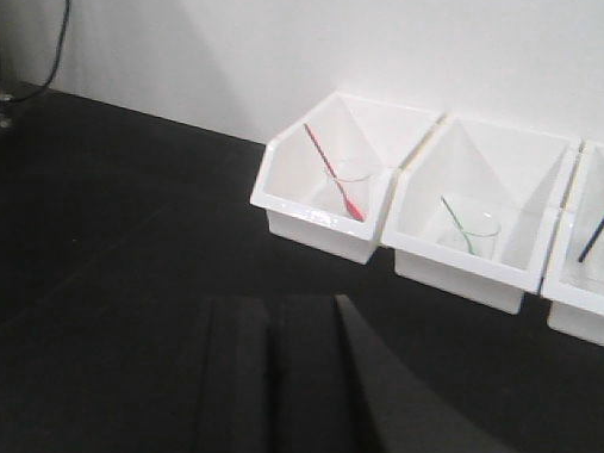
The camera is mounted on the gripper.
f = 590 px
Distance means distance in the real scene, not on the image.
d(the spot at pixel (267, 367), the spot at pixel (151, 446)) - 0.024m.
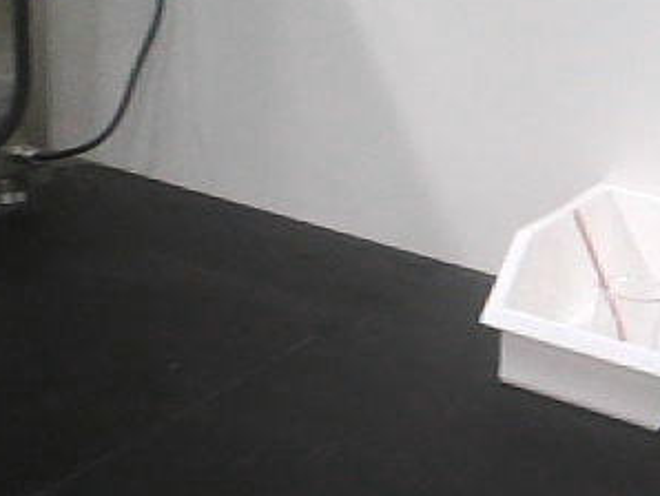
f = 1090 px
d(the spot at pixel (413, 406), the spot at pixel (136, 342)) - 0.218m.
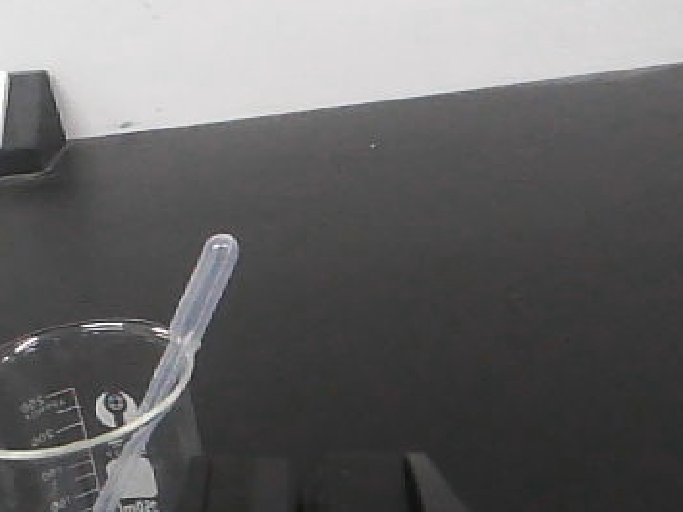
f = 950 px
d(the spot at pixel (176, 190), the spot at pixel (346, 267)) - 0.211m.
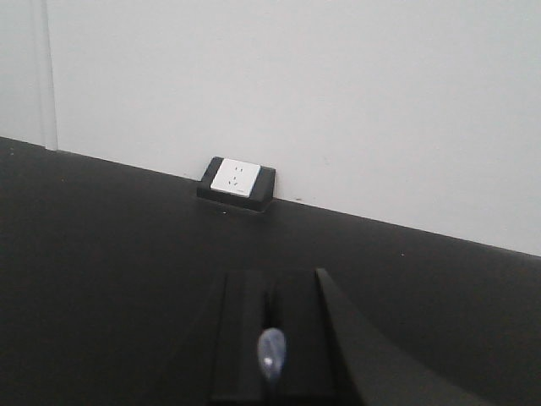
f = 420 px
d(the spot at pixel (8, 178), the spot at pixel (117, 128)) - 0.248m.
